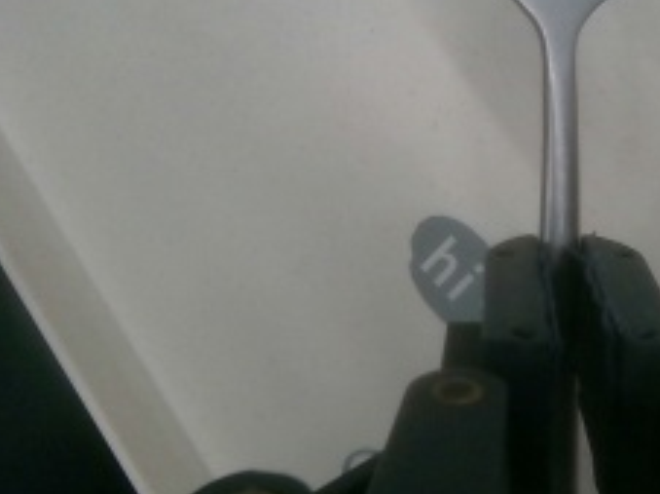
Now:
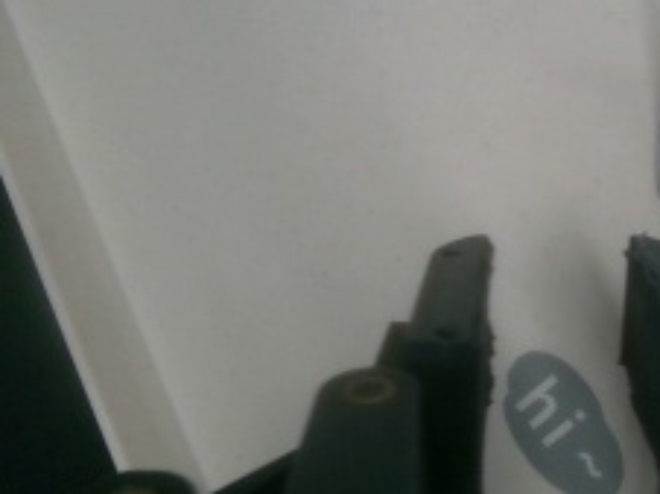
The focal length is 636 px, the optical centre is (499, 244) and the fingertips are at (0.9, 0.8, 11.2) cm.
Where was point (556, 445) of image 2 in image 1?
[459, 298]
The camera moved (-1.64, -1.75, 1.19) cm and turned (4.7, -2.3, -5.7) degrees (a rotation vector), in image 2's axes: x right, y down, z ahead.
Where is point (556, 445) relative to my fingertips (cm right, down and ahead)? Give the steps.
Same point in image 1: (459, 298)
Lens distortion: small
Without the rotation = (459, 298) rotated by (-4.7, 2.3, 5.7) degrees = (476, 348)
Disparity in y = 348 - 445 = -97 px
Pixels from centre = 348 - 244 = 104 px
Depth = (focal length * move down - pixels from centre * move ahead) / disparity = (636 * (-1.75) - 104 * 1.19) / (-97) = (-1113 - 123.76) / (-97) = -1236.76 / (-97) = 12.8 cm
Right of the camera = (x - centre x) * depth / focal length = (556 - 499) * 12.8 / 636 = 1.1 cm
Down from the camera = (y - centre y) * depth / focal length = (445 - 244) * 12.8 / 636 = 4.0 cm
Offset = (right, down, depth) - fingertips = (1.1, 4.0, 12.8) - (0.9, 0.8, 11.2) = (0.2, 3.2, 1.6) cm
Between the fingers? no
